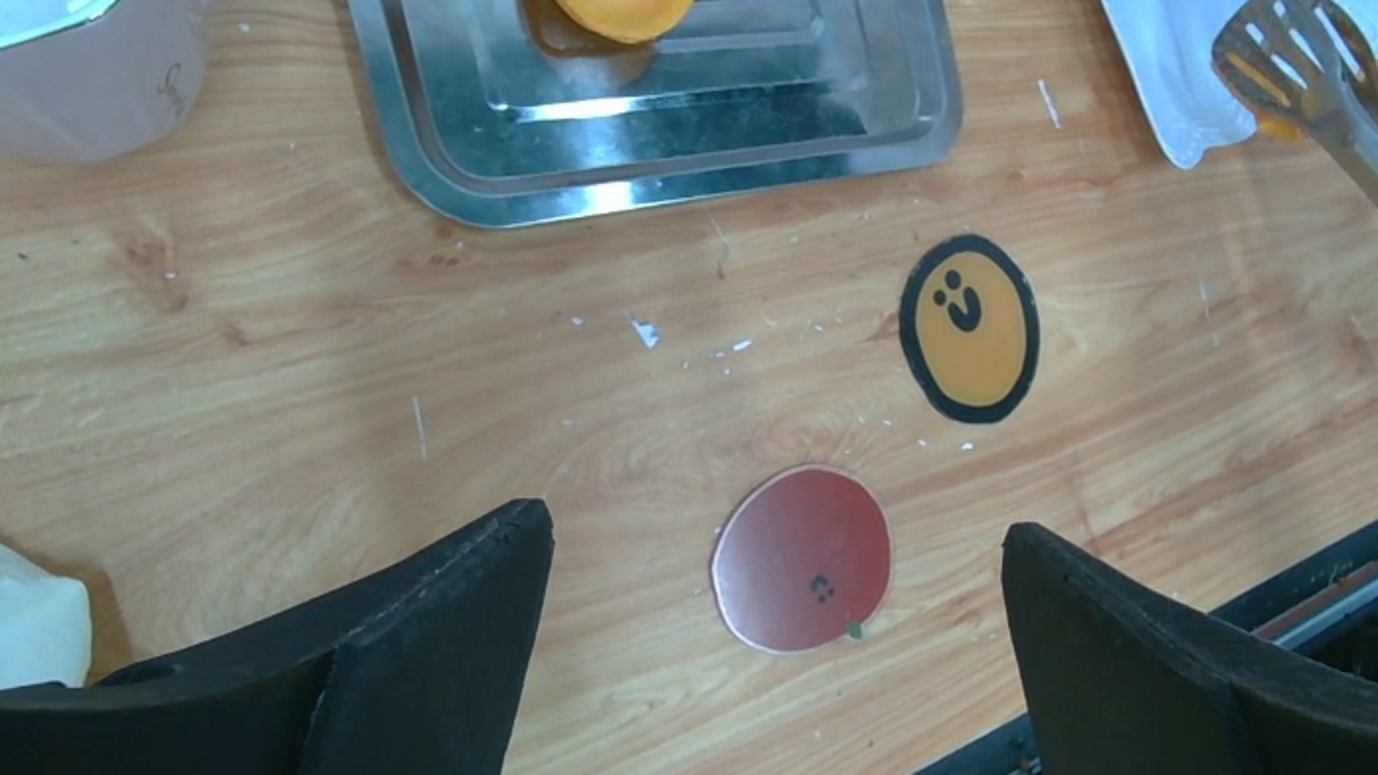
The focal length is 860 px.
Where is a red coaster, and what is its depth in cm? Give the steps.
Location: (801, 562)
Edges: (801, 467), (801, 649)
Size in pixels = 649 - 467 = 182 px
Actual size ≈ 7.9 cm
Distance from the camera = focal length · actual size / size in pixels = 860 · 7.9 / 182 = 37.3 cm
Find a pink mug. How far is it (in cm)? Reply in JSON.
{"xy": [95, 91], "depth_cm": 20.8}
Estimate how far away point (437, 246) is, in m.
0.315
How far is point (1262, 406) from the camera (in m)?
0.508
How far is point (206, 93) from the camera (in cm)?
28.5
